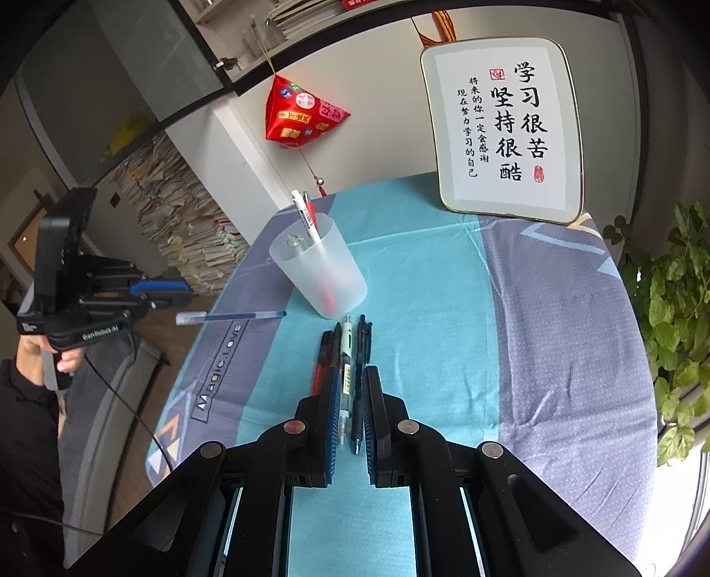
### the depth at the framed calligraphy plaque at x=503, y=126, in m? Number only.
0.239

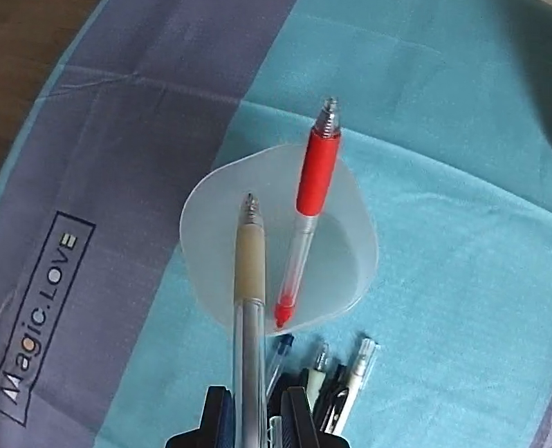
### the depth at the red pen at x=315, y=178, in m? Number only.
0.155

